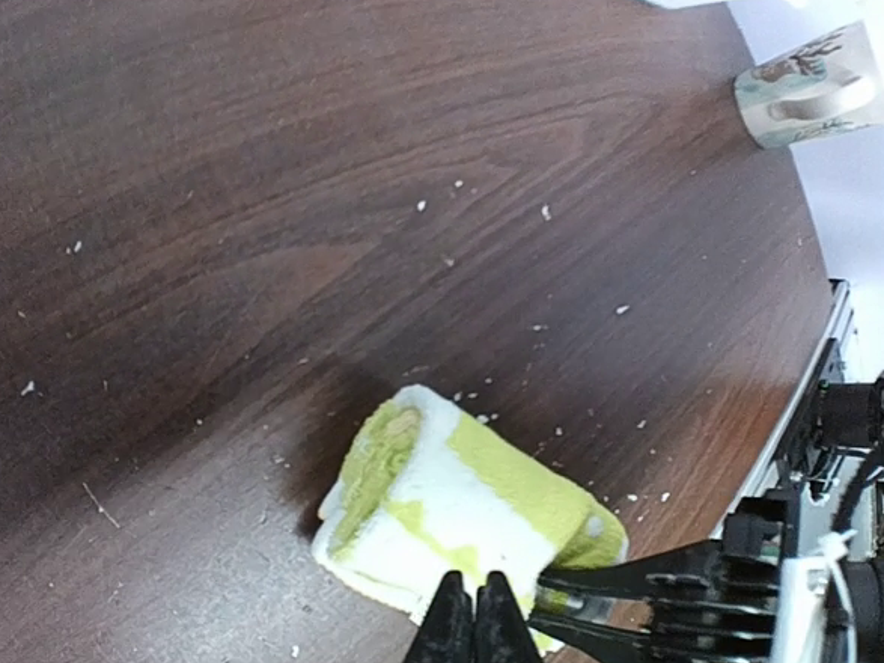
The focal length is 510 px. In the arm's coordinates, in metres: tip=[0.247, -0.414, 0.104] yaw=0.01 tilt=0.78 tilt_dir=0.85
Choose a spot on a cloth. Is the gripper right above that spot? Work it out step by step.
Cloth: pixel (434, 496)
Spot straight below the gripper: (370, 530)
Error right in the picture: about 0.018 m
Error up in the picture: about 0.010 m
Picture right, in the arm's axes = (cos(yaw), sin(yaw)) = (cos(0.01), sin(0.01)) = (1.000, 0.010)
Picture up, in the arm's axes = (-sin(yaw), cos(yaw)) = (-0.010, 1.000)
Move = error right * picture right + error up * picture up = 0.018 * (1.000, 0.010) + 0.010 * (-0.010, 1.000) = (0.018, 0.010) m
Target = tip + move = (0.247, -0.414) + (0.018, 0.010) = (0.265, -0.404) m
Distance to move = sqrt(0.018^2 + 0.010^2) = 0.021 m
Lined up (within 0.02 m)? 0.021 >= 0.02, so no
